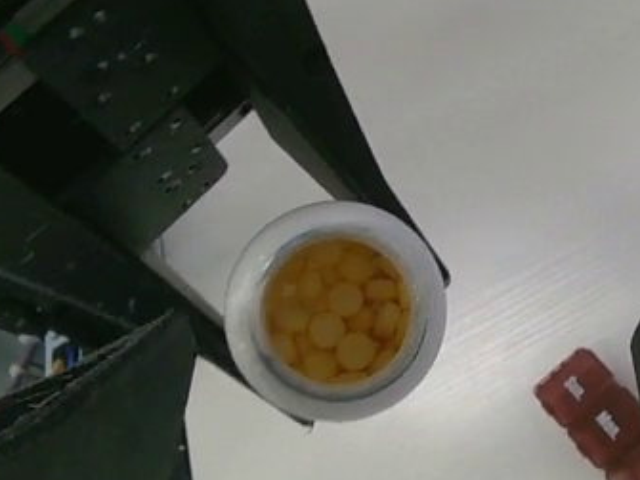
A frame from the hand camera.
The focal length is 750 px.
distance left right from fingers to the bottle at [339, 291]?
1.6 centimetres left
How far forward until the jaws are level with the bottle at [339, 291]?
1.2 centimetres
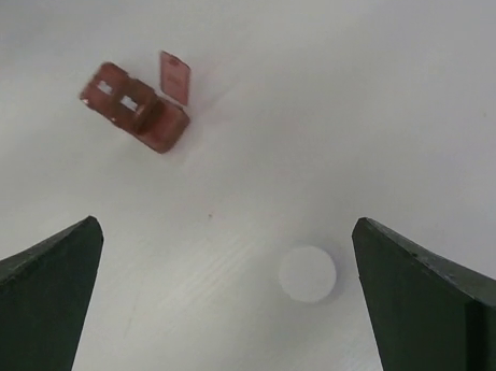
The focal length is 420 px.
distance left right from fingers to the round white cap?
5.2 centimetres right
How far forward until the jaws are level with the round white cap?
5.8 centimetres
